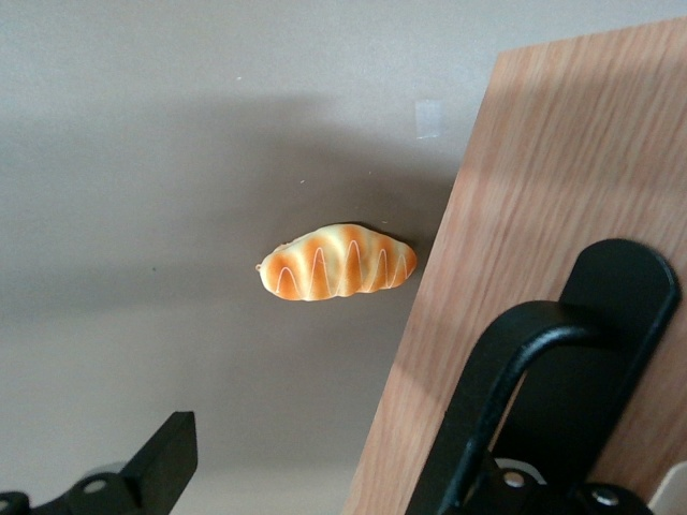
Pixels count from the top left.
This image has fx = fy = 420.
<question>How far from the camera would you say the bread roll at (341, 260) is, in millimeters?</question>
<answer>331 mm.</answer>
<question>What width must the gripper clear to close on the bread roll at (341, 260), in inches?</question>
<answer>2.3 in.</answer>
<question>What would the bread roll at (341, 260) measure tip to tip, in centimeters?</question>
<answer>12.9 cm.</answer>
